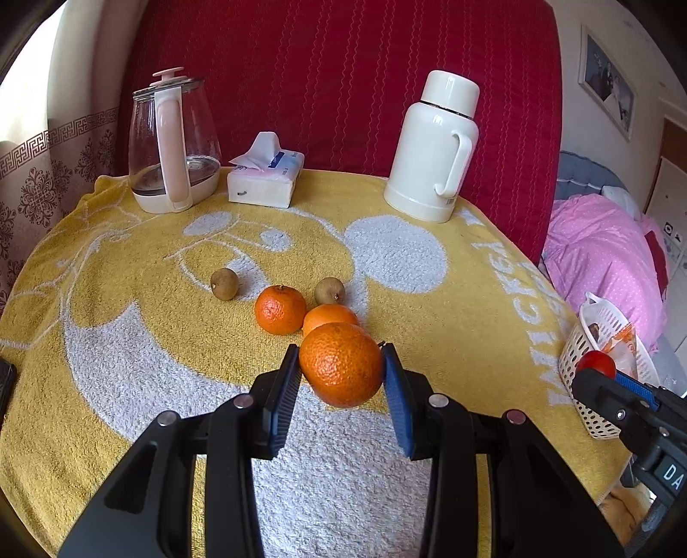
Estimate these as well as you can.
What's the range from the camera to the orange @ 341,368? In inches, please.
The depth is 3.8 in.
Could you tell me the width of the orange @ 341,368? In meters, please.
Something like 0.032 m.
